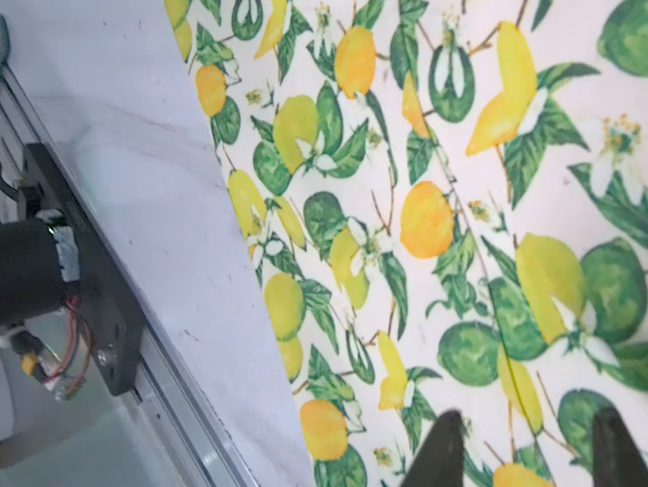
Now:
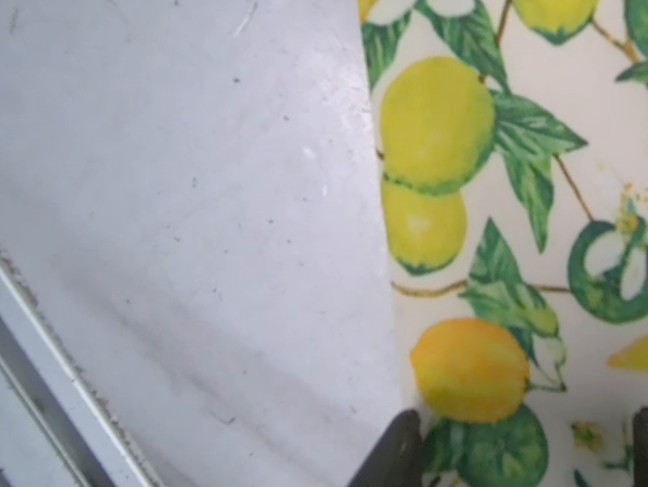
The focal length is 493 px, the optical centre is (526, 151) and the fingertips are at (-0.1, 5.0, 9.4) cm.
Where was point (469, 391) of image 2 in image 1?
[327, 440]
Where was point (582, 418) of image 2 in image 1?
[378, 446]
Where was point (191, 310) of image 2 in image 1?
[271, 426]
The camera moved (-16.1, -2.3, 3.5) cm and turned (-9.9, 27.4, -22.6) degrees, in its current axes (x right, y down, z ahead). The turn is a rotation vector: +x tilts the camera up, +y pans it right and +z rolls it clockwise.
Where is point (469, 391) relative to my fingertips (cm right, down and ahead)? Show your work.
Match in image 1: (327, 440)
Lens distortion: small
With the camera's turn undone = (327, 440) rotated by (9.9, -27.4, 22.6) degrees = (-143, 253)
Parallax in x = -143 - 469 = -612 px
Pixels from centre = -143 - 526 = -669 px
Depth = (focal length * move right - pixels from centre * move ahead) / parallax = (493 * (-16.1) - (-669) * 3.5) / (-612) = (-7937.3 - (-2341.5)) / (-612) = -5595.8 / (-612) = 9.1 cm
Right of the camera: about -1.1 cm
Down from the camera: about 4.2 cm
From the fingertips = (right, down, depth) - fingertips = (-1.1, 4.2, 9.1) - (-0.1, 5.0, 9.4) = (-1.0, -0.8, -0.3) cm
Between the fingers? yes
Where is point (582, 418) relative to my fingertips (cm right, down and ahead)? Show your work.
Match in image 1: (378, 446)
Lens distortion: small
With the camera's turn undone = (378, 446) rotated by (9.9, -27.4, 22.6) degrees = (-49, 275)
Parallax in x = -49 - 582 = -631 px
Pixels from centre = -49 - 526 = -575 px
Depth = (focal length * move right - pixels from centre * move ahead) / parallax = (493 * (-16.1) - (-575) * 3.5) / (-631) = (-7937.3 - (-2012.5)) / (-631) = -5924.8 / (-631) = 9.4 cm
Right of the camera: about 1.1 cm
Down from the camera: about 4.8 cm
From the fingertips = (right, down, depth) - fingertips = (1.1, 4.8, 9.4) - (-0.1, 5.0, 9.4) = (1.2, -0.2, 0.0) cm
Between the fingers? yes
